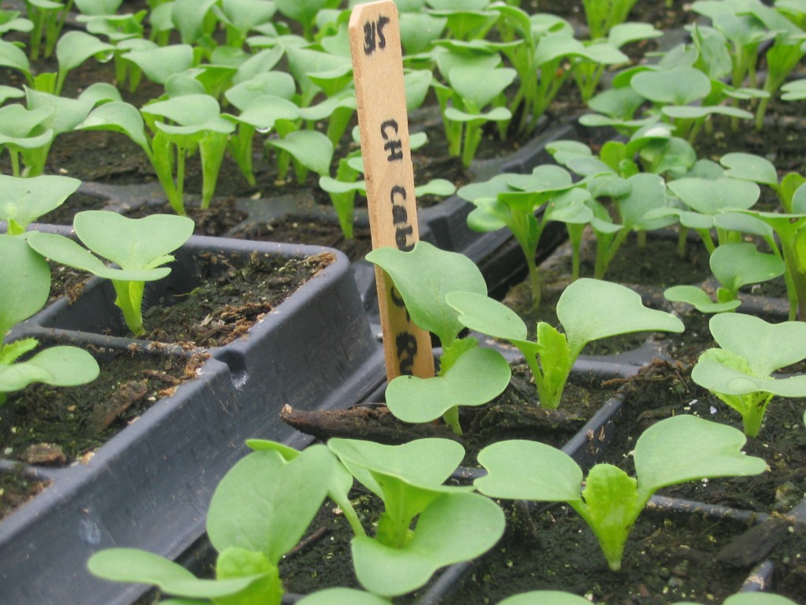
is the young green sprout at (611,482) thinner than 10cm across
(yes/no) yes
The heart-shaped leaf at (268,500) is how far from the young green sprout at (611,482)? 6.2cm
